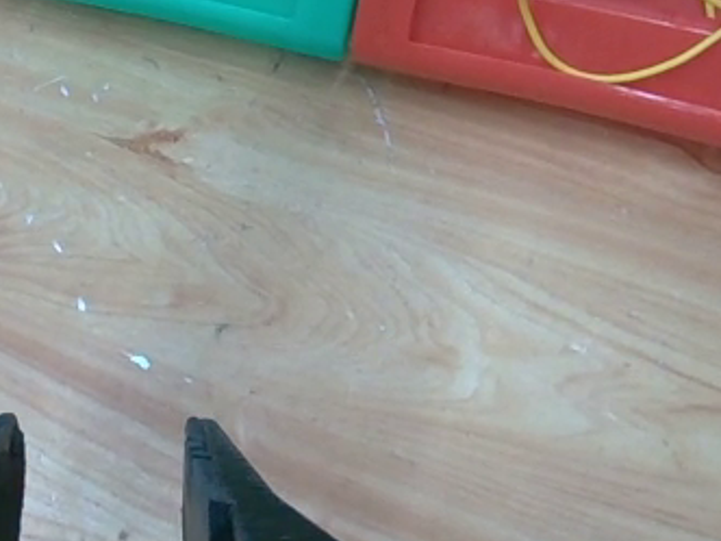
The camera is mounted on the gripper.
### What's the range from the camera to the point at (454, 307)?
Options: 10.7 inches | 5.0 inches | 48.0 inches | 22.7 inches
10.7 inches

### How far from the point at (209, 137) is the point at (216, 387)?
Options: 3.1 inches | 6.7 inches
3.1 inches

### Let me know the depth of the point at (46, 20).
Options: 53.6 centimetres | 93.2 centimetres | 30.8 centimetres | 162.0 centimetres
30.8 centimetres

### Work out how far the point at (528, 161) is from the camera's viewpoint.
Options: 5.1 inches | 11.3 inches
11.3 inches

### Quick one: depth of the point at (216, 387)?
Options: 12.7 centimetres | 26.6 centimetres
26.6 centimetres

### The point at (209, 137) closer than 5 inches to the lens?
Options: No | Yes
No

